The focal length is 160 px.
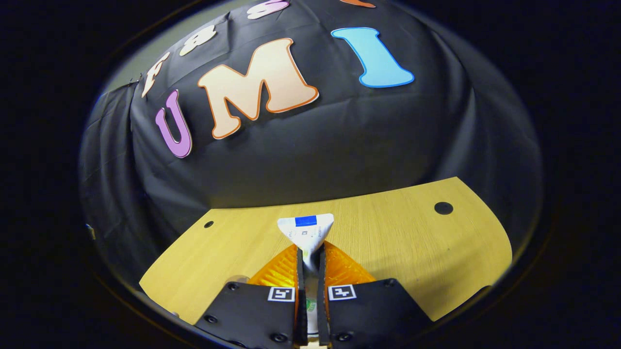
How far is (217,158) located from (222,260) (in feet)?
1.31

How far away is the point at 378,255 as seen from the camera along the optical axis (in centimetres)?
24.9

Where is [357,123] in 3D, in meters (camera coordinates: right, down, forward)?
(0.124, -0.167, 0.383)

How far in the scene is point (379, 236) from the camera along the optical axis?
298 millimetres

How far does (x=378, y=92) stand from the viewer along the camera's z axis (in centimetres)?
33.1

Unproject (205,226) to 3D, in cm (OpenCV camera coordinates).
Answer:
(-45.8, 23.7, 53.4)

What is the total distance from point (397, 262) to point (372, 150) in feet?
1.08

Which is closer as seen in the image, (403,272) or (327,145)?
(403,272)

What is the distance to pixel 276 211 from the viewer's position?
533 mm

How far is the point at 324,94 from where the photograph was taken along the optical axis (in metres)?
0.36

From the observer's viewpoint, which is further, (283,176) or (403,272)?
(283,176)

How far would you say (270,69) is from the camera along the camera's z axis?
336 mm

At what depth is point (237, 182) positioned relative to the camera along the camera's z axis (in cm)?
53.8

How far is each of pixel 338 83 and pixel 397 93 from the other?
16.6 centimetres

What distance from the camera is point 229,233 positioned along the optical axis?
1.495 feet

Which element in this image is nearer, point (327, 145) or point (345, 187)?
point (327, 145)

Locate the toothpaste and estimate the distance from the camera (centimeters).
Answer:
(305, 230), 12.7 centimeters

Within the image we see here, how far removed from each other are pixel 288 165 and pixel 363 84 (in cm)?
35.3
